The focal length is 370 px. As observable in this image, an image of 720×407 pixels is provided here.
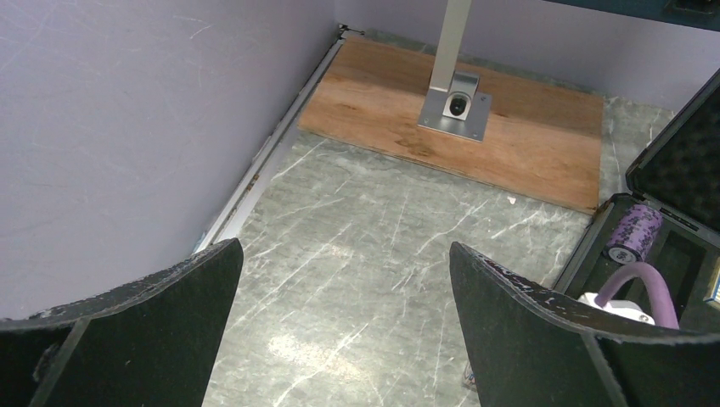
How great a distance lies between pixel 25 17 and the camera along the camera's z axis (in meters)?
0.24

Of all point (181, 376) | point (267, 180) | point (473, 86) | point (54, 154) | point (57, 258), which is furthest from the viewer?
point (267, 180)

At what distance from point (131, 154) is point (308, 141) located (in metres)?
0.25

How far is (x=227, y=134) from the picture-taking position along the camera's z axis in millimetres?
491

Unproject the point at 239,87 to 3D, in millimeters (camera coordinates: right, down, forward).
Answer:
(-158, -157, 483)

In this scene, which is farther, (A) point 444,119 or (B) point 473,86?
(A) point 444,119

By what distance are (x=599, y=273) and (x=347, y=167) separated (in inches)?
13.51

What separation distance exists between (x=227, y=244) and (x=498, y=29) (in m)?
0.62

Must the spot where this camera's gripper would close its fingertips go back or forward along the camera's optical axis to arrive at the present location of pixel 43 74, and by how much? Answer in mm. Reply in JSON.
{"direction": "forward", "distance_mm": 113}

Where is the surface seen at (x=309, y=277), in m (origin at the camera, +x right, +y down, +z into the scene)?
(-0.061, 0.088, 0.451)

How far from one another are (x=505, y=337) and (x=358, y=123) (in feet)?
1.61

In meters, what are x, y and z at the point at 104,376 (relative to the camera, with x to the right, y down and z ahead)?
(-0.049, 0.033, 0.070)

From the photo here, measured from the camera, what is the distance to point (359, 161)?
1.761 feet

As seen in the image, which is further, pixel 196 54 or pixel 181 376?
pixel 196 54

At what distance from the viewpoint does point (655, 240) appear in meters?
0.42

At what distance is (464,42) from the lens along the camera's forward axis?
0.64 meters

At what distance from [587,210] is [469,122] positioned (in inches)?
8.03

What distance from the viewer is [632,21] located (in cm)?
51.5

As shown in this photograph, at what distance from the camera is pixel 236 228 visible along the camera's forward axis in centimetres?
49.3

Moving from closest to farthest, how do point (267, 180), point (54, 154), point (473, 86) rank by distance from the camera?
point (54, 154), point (473, 86), point (267, 180)

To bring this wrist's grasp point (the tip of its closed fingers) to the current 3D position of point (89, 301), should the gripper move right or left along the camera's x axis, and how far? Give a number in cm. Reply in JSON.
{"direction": "left", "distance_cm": 5.8}

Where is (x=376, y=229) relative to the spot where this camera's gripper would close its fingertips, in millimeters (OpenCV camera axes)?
(29, 13, 335)

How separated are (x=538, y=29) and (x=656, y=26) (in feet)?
0.50

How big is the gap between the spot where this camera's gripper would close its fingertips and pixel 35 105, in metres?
0.27

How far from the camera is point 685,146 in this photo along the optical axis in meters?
0.43

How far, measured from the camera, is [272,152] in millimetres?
576

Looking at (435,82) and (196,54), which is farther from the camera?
(435,82)
